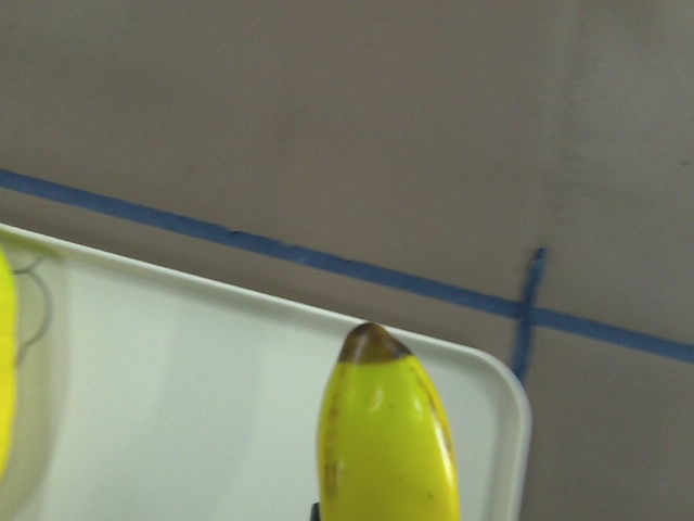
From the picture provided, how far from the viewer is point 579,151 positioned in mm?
302

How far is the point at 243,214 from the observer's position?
0.28 metres

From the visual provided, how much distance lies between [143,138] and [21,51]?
8.9cm

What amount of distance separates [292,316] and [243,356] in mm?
34

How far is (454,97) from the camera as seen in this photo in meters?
0.30

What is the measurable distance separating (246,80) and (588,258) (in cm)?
22.4

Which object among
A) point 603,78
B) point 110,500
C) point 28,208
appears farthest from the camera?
point 603,78

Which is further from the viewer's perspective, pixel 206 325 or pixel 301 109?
pixel 301 109

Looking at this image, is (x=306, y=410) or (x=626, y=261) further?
(x=626, y=261)

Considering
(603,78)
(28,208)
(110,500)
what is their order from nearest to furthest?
(110,500)
(28,208)
(603,78)

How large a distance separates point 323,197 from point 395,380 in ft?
0.62

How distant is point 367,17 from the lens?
30.7 cm

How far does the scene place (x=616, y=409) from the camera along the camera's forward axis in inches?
11.05

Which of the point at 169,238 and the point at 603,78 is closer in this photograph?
the point at 169,238

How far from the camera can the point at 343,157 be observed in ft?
0.96

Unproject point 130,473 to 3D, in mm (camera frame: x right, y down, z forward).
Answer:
(-112, 108, 259)

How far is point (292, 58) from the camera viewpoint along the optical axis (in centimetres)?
30.0

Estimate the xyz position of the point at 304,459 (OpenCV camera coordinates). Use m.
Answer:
(-0.023, 0.103, 0.265)

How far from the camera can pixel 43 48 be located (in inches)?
11.47

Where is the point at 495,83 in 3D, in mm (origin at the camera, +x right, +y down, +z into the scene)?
(89, -109, 305)

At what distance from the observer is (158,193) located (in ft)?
0.93

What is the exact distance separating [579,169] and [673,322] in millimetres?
103

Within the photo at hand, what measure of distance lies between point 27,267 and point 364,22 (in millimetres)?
238
